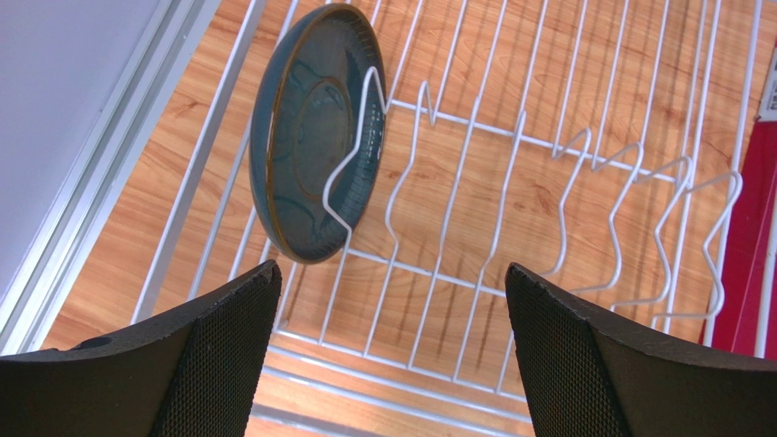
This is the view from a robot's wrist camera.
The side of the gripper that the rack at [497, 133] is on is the right.
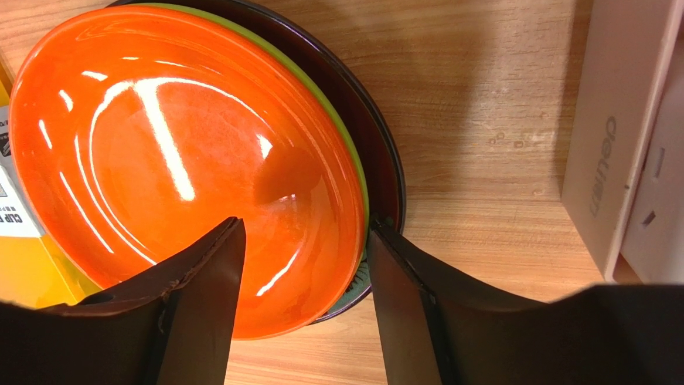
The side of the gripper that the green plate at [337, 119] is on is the right.
